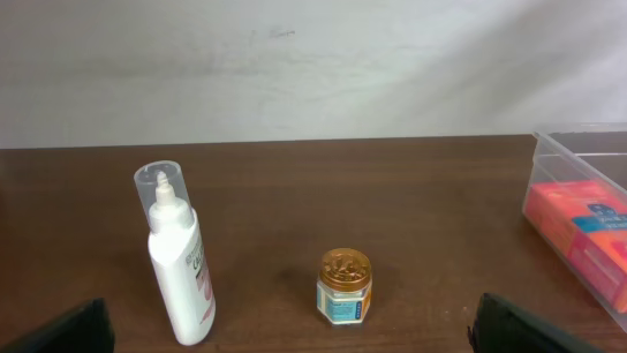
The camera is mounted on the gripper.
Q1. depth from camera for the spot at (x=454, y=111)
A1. 0.613 meters

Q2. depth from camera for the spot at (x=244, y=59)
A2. 0.561 meters

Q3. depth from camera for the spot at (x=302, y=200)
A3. 0.466 meters

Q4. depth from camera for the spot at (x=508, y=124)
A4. 0.627 meters

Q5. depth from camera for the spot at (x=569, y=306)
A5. 0.317 meters

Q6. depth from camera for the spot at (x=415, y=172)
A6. 0.527 meters

